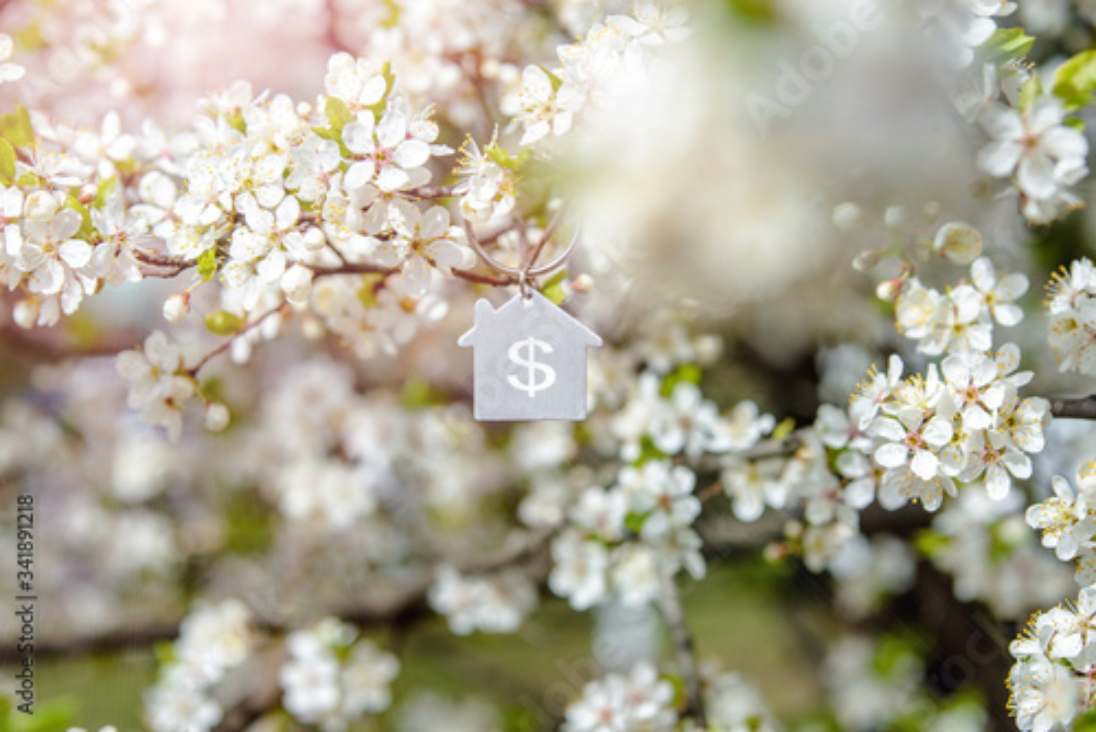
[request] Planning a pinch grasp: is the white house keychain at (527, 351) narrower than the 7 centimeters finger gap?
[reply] Yes
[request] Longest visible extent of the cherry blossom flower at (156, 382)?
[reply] 2.5 centimeters
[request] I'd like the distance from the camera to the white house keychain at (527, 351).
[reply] 28.3 centimeters
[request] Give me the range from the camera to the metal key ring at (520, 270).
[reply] 28.7 centimeters
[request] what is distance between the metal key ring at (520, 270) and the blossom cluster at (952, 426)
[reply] 10.2 centimeters
